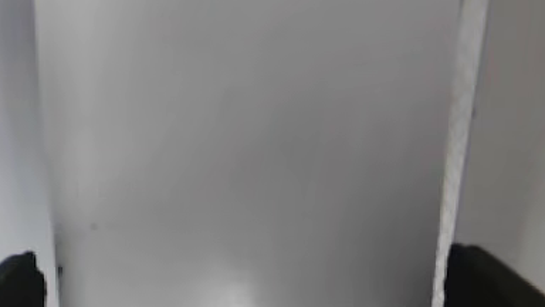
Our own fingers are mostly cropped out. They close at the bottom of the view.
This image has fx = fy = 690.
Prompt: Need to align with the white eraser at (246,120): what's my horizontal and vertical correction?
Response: 0.1 centimeters to the right, 3.3 centimeters up

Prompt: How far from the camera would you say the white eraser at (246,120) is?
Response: approximately 10.7 centimeters

